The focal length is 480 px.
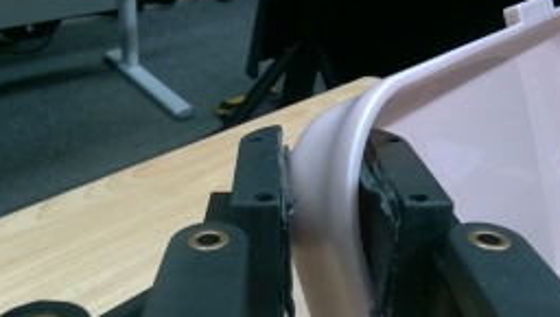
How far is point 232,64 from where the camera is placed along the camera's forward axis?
6.578 feet

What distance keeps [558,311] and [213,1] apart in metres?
2.654

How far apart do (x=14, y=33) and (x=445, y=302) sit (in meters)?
2.142

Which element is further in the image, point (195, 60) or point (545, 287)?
point (195, 60)

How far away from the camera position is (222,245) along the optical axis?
74 mm

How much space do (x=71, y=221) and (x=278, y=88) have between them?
140.4 cm

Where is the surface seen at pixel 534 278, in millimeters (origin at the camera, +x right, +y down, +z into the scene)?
(36, 17, 66)

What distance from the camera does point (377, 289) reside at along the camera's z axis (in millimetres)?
91

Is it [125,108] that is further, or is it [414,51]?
[125,108]

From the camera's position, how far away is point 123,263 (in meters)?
0.361

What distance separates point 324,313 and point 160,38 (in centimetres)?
214.2

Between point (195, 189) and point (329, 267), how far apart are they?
355mm

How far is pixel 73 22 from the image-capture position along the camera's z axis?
208.5 cm

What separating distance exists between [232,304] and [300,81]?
159.1cm

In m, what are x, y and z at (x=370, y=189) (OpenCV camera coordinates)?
(0.018, 0.006, 0.092)

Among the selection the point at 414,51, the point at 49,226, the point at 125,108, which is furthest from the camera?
the point at 125,108

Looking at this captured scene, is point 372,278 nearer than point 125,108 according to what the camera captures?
Yes

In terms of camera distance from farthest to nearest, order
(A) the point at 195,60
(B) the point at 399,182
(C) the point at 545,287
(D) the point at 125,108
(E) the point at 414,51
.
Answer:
(A) the point at 195,60, (D) the point at 125,108, (E) the point at 414,51, (B) the point at 399,182, (C) the point at 545,287

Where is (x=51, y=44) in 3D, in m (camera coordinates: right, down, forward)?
(-0.910, -0.452, 1.913)

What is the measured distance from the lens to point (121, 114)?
1.609m

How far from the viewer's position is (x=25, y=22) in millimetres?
1496

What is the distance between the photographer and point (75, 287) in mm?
337

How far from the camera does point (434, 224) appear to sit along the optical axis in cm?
8.0
